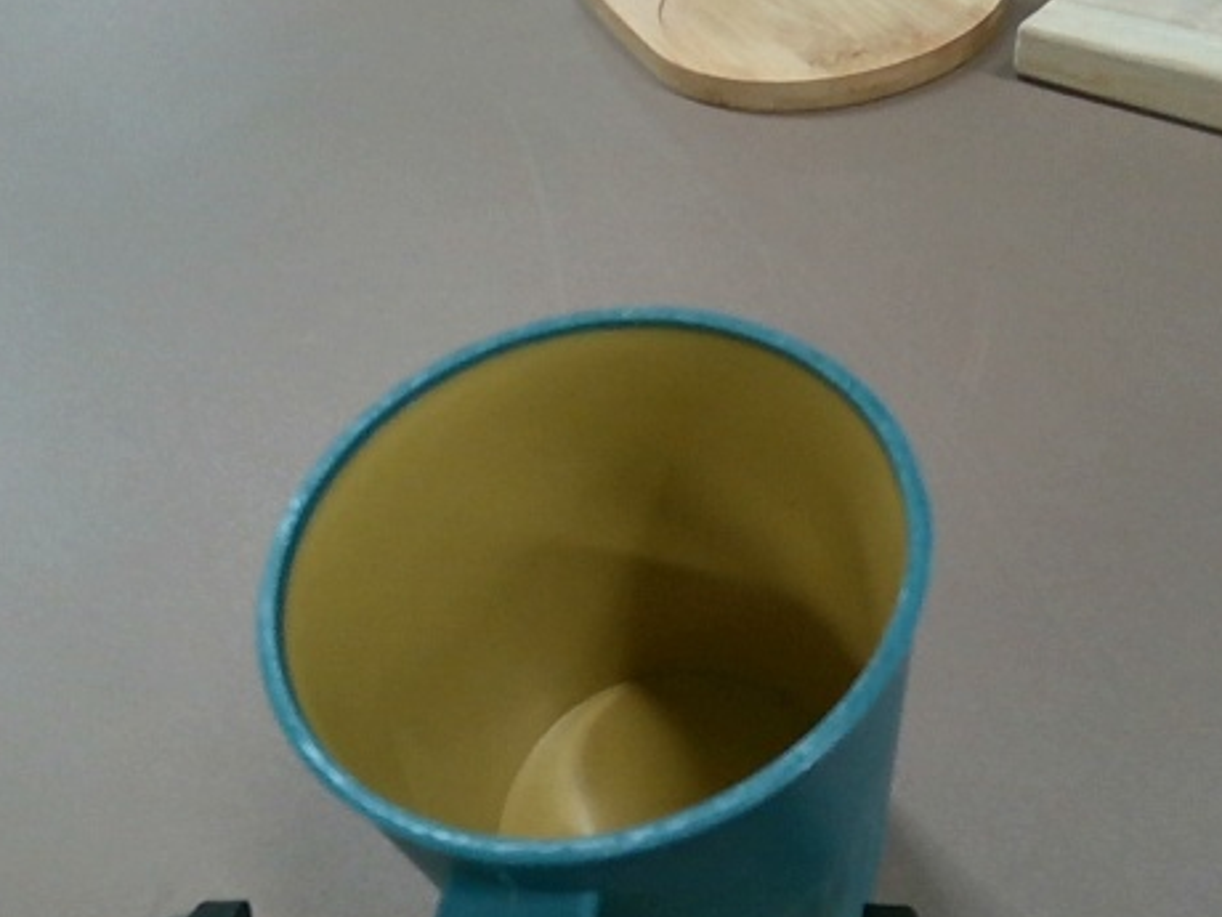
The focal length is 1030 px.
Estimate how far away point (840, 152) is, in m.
0.335
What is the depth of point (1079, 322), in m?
0.270
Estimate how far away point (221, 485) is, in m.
0.288
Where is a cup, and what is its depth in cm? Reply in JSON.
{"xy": [593, 596], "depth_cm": 19.6}
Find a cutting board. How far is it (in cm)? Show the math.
Location: (747, 17)
Opposite edges: (601, 18), (1000, 18)
Apparent size = 1000 − 601 = 399 px
Real size ≈ 15.2 cm
Depth = focal length × real size ÷ apparent size = 1030 × 15.2 ÷ 399 = 39.2 cm
